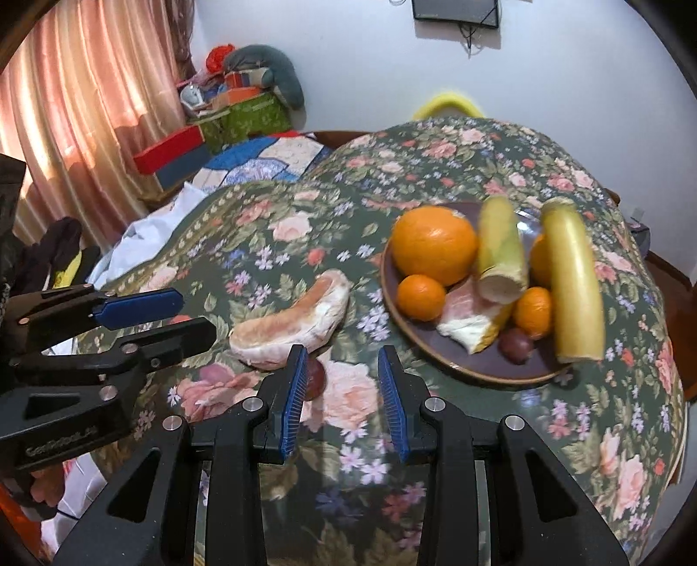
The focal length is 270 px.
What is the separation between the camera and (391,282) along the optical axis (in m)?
0.20

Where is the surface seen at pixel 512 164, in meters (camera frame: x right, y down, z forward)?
(0.319, -0.230, 0.386)

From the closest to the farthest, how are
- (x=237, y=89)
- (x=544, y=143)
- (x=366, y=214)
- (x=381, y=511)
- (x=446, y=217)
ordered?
1. (x=381, y=511)
2. (x=446, y=217)
3. (x=366, y=214)
4. (x=544, y=143)
5. (x=237, y=89)

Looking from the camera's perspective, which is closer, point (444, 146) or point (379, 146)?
point (444, 146)

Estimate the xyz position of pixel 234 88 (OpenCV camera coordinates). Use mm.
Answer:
(-582, -1096, 1088)

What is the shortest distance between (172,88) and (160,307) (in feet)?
6.03

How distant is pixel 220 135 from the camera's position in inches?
49.03

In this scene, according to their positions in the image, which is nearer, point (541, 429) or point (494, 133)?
point (541, 429)

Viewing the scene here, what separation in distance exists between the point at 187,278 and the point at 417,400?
23.6 centimetres

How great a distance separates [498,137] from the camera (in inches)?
16.28

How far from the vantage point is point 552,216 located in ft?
0.45

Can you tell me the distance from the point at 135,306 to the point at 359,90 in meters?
1.52

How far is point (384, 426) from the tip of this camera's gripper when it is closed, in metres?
0.05

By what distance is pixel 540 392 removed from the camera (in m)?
0.13

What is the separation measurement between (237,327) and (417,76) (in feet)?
4.66

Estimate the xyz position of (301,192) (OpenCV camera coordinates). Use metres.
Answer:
(-0.048, -0.120, 0.317)

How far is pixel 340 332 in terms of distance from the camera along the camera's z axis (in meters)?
0.19

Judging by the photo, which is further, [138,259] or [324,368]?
[138,259]

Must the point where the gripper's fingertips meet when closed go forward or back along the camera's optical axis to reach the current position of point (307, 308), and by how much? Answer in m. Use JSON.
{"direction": "forward", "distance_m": 0.052}

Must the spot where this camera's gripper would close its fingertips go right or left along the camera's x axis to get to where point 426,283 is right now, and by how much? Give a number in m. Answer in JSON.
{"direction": "right", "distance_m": 0.053}

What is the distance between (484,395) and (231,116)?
1.55 meters

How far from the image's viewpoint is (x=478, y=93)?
0.91 meters

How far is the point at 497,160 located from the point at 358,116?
3.877ft

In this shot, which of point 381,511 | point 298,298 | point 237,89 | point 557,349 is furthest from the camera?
point 237,89

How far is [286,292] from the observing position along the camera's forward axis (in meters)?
0.21

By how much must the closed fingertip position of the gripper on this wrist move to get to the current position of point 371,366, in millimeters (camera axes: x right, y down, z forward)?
(19, 14, 40)

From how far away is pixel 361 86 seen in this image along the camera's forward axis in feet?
3.78
